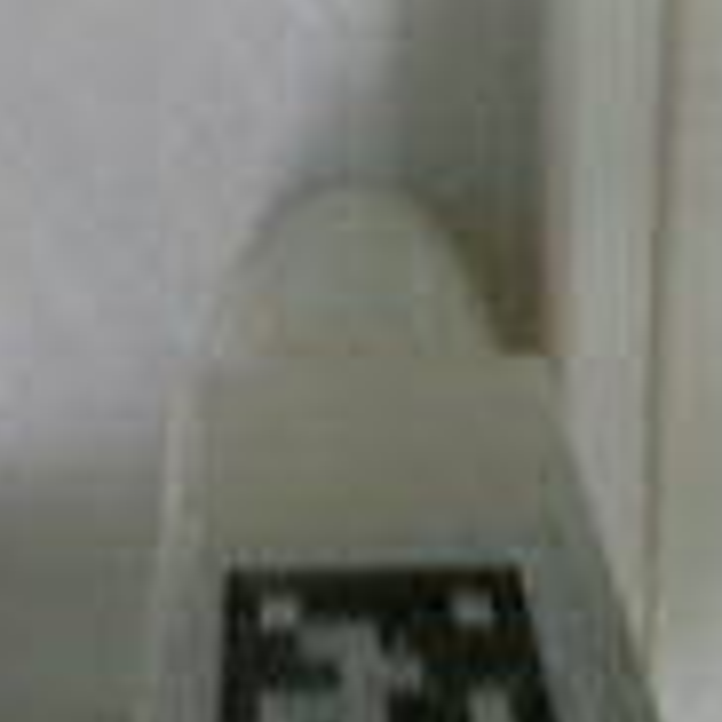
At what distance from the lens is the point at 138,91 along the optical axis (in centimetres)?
13.1

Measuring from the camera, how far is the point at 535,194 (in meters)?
0.130

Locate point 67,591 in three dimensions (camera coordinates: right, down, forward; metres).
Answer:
(-0.034, 0.015, 0.142)

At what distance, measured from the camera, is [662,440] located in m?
0.109

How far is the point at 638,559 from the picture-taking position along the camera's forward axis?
4.43 inches

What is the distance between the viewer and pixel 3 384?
0.137 m

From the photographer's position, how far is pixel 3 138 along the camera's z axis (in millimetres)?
132

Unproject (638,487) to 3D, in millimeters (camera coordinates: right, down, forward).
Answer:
(24, 6, 111)

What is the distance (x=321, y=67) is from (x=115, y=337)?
0.028 m

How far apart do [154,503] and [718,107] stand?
0.066m

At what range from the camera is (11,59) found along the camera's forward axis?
13.1 centimetres

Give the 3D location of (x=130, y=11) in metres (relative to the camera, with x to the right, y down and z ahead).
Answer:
(-0.024, -0.020, 0.129)

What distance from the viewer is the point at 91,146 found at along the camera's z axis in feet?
0.433

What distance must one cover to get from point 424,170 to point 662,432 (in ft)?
0.107

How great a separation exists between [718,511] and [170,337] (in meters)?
0.058

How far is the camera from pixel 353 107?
130 millimetres
